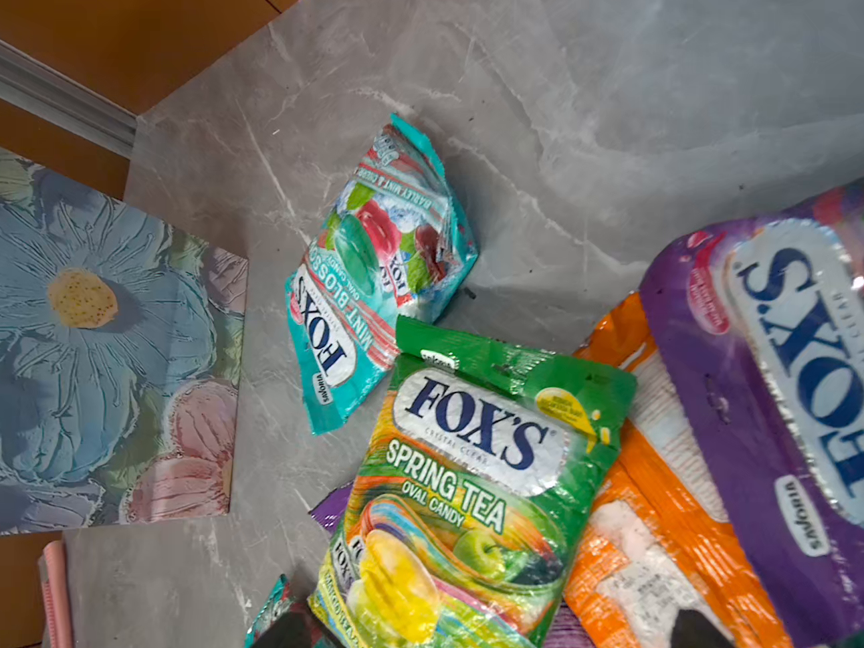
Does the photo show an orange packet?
yes
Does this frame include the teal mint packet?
yes
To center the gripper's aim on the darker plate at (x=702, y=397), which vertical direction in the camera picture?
I can't answer that: there isn't a darker plate in the photo.
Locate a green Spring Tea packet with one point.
(x=466, y=489)
